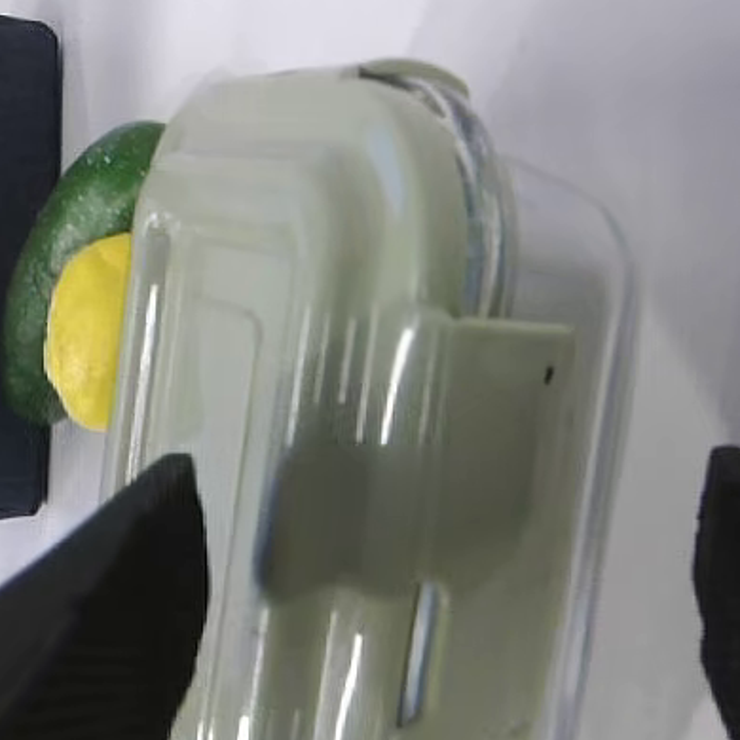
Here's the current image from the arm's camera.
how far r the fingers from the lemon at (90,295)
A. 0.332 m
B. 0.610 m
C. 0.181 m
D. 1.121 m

C

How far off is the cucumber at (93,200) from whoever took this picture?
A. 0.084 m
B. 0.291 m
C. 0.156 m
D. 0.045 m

B

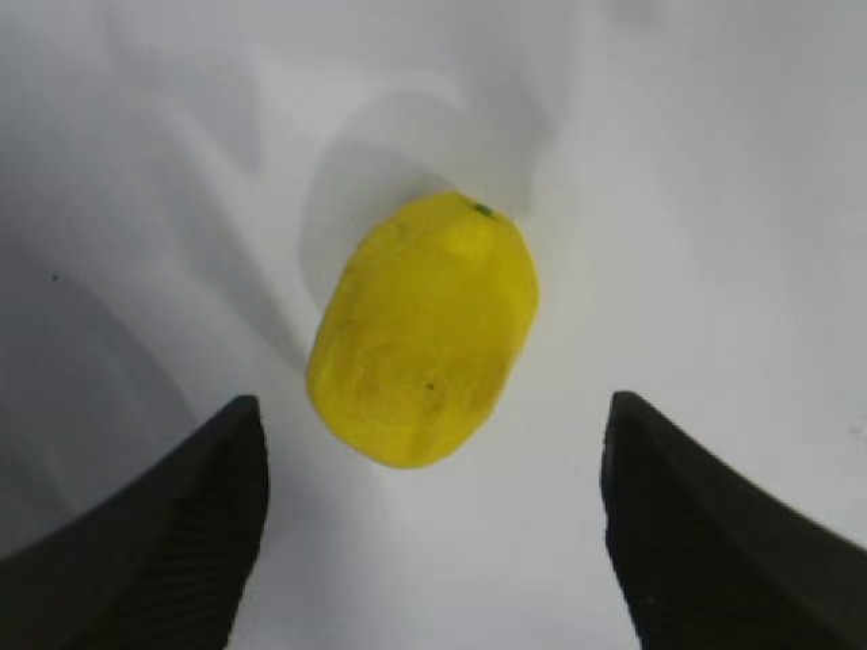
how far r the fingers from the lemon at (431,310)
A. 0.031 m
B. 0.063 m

A

